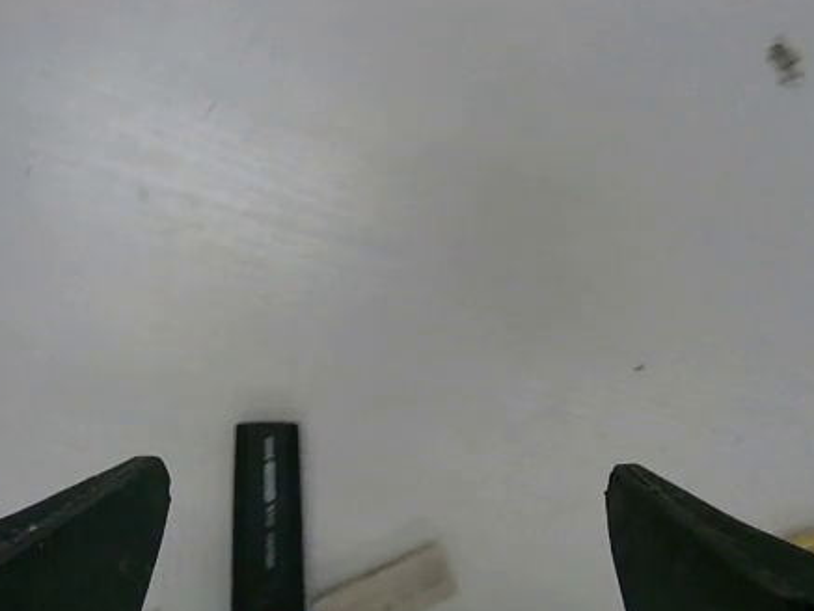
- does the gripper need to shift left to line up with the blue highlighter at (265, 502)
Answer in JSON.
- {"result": true}
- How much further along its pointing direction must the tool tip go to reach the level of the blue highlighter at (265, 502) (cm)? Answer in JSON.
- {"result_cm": 5.6}
